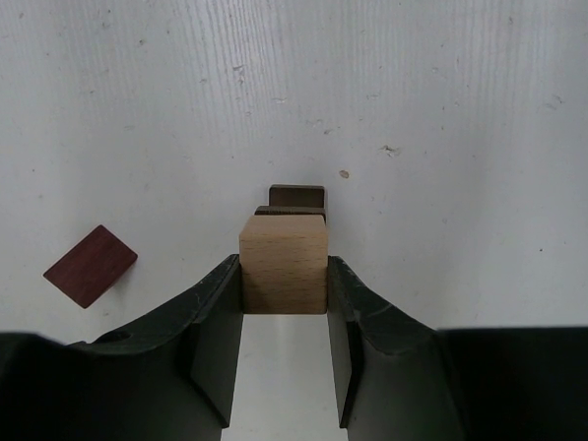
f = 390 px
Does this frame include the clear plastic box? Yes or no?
No.
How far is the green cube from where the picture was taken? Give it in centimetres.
I'd need a view that shows the green cube, and this one doesn't.
At which pixel can you see the pale tan cube, and how far away, in centimetres?
[284, 261], 13.3 cm
distance from camera to the surface at [366, 245]? Give it in centimetres.
About 22.1 cm.
Check whether the camera can see a dark brown block. Yes or no?
Yes.
